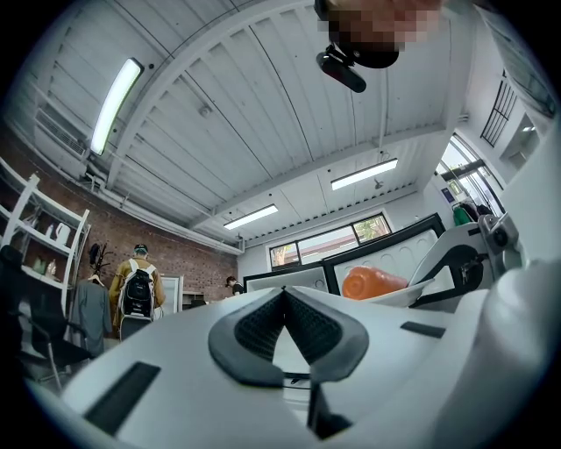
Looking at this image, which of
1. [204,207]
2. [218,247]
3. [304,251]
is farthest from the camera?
[304,251]

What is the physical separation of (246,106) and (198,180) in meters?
1.350

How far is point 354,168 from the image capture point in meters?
2.137

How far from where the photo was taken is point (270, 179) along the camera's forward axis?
7.063 ft

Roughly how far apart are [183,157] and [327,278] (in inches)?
85.50

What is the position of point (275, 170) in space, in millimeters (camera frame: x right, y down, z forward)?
(-89, -843, 2013)

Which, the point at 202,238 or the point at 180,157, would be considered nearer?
the point at 180,157

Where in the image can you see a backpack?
(138, 297)

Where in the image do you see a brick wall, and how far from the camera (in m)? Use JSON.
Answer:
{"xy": [189, 267], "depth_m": 2.606}

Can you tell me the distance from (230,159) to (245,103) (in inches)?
30.72

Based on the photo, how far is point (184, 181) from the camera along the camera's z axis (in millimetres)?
1837

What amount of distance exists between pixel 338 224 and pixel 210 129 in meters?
3.446

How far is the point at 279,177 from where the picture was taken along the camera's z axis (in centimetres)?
209.1

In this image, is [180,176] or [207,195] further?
[207,195]

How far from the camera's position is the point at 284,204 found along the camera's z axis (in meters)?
2.845

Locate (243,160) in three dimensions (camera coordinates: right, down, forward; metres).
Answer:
(-0.544, -0.913, 1.754)

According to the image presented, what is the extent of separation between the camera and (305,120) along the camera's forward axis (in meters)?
1.372

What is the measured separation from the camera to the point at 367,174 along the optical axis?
5.847 ft

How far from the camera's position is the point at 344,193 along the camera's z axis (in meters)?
2.766
